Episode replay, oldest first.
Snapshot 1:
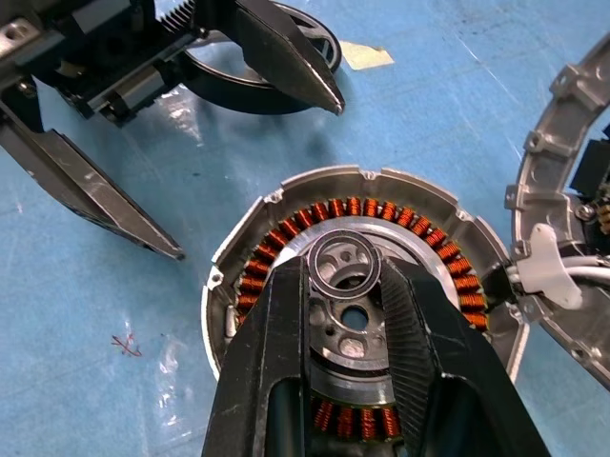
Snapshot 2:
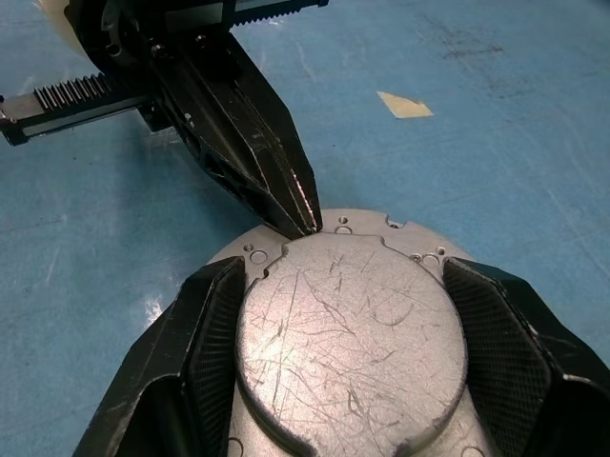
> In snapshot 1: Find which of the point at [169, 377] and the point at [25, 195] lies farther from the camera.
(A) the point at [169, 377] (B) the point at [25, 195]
B
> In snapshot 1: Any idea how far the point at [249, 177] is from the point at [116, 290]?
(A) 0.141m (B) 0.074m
B
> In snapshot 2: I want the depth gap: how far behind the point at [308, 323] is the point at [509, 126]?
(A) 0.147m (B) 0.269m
A
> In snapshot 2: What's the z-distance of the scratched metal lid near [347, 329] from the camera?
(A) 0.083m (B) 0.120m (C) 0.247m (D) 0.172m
A
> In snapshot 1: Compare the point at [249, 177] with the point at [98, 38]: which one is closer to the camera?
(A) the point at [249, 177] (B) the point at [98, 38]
B
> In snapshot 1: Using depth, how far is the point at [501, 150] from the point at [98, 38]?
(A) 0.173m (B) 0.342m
A
